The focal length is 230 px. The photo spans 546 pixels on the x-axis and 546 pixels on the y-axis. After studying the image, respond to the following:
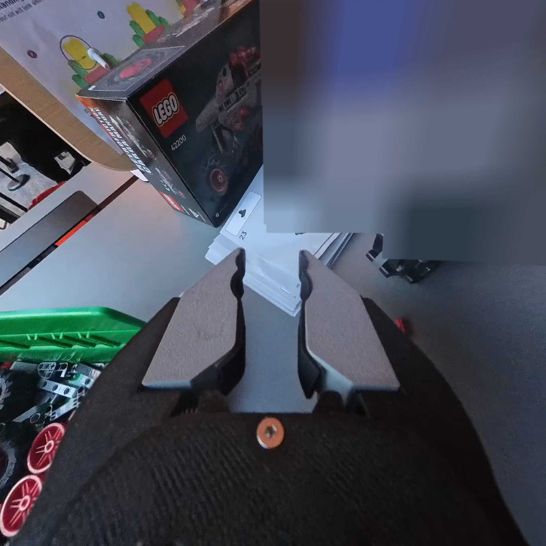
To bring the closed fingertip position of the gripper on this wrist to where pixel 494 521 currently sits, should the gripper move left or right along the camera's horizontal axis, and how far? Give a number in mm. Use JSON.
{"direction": "right", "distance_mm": 40}

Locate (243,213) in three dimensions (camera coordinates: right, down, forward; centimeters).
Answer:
(-3.4, -6.8, 26.2)

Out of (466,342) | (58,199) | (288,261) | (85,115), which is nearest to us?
(466,342)

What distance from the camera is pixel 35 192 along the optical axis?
2281 millimetres

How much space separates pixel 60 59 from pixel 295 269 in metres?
0.321

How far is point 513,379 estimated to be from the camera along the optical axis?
14.4 centimetres

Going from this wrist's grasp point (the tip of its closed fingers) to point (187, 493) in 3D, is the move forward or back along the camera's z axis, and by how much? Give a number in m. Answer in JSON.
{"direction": "back", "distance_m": 0.111}

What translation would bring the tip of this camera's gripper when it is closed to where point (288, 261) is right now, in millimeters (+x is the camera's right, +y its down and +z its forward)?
(15, 4, 68)

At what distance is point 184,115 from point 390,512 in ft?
0.832

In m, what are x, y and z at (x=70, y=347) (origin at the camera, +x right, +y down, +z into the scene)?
(-0.156, 0.057, 0.177)

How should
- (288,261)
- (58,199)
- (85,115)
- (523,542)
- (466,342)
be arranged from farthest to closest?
(58,199)
(85,115)
(288,261)
(466,342)
(523,542)

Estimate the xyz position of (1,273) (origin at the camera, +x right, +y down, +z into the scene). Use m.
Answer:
(-0.415, 0.002, 0.350)

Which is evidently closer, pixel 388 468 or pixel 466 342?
pixel 388 468

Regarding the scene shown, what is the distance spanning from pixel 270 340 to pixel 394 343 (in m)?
0.132

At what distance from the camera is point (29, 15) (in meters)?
0.218

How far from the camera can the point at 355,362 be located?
6.9 centimetres

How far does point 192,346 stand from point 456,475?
0.071 metres

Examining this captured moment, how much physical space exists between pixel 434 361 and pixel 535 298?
8.4cm

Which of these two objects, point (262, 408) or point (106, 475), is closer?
point (106, 475)

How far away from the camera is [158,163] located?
0.707 ft

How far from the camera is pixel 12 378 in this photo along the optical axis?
20.7 cm

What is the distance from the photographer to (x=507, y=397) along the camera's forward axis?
140 mm

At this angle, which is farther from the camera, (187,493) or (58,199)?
(58,199)

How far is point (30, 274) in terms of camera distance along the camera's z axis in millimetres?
331

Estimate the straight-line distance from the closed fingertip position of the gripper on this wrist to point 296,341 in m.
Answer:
0.083

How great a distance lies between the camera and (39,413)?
0.657ft

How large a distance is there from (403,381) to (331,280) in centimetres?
4.9
